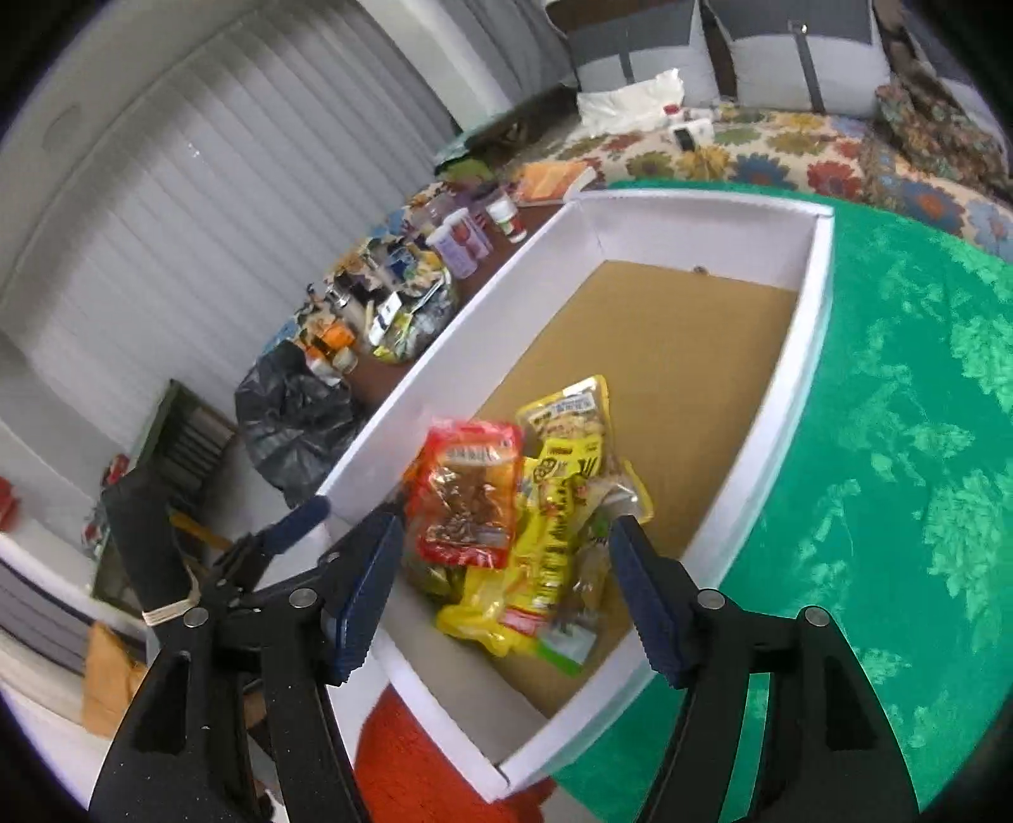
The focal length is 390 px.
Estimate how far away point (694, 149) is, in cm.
69.2
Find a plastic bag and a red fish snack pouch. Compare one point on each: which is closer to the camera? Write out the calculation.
Plastic bag: pixel (297, 424), depth ≈ 63.9 cm
Red fish snack pouch: pixel (462, 513), depth ≈ 30.6 cm
Depths: 30.6 < 63.9
Answer: red fish snack pouch
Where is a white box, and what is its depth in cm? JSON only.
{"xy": [772, 241], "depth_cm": 27.7}
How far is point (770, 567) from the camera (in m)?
0.204
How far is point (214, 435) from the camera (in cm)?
226.5
